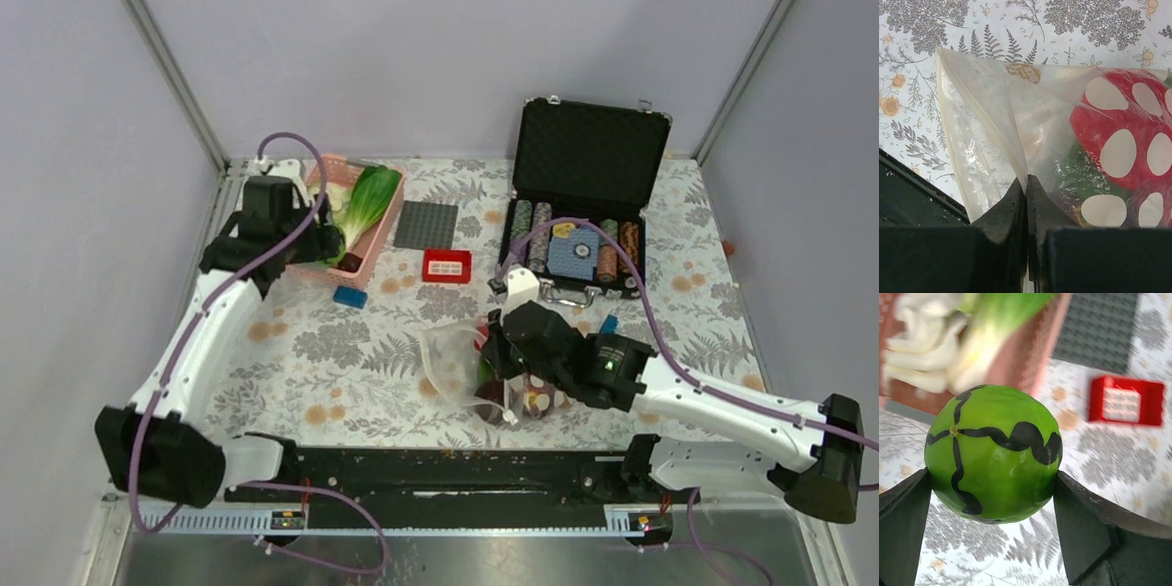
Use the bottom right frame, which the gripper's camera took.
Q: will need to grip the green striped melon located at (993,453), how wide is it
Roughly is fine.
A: 3 in
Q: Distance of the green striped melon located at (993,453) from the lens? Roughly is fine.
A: 5 in
